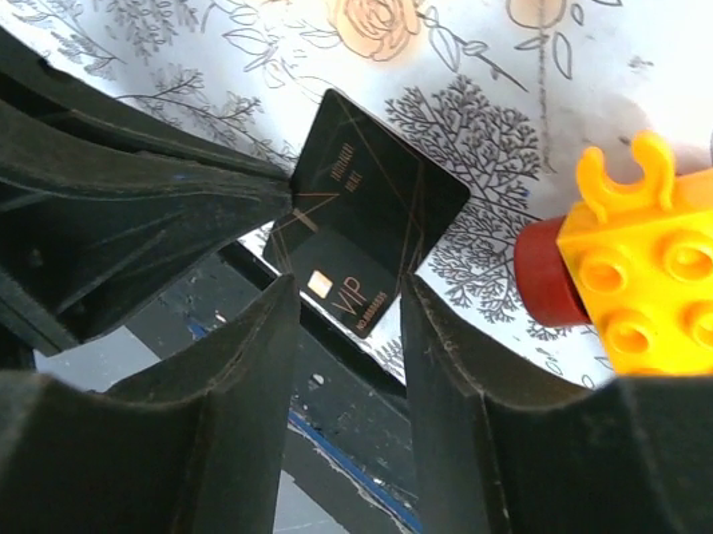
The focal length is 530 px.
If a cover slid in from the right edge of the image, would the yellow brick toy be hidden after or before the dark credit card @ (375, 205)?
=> before
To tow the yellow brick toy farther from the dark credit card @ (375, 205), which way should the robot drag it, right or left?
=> right
